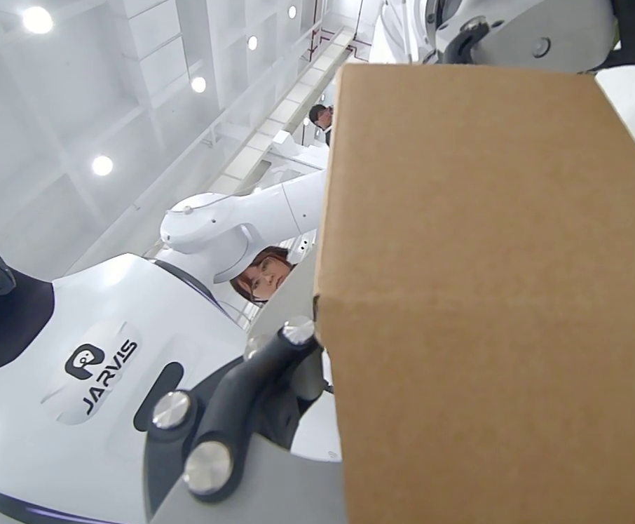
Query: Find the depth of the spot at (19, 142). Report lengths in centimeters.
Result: ~343.9 centimeters
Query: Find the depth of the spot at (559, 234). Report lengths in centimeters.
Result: ~6.2 centimeters
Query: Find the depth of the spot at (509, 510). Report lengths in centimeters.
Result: ~5.2 centimeters
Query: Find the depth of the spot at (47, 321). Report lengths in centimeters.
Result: ~37.6 centimeters
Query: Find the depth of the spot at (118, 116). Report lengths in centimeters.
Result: ~430.3 centimeters
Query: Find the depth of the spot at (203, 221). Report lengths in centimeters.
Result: ~52.0 centimeters
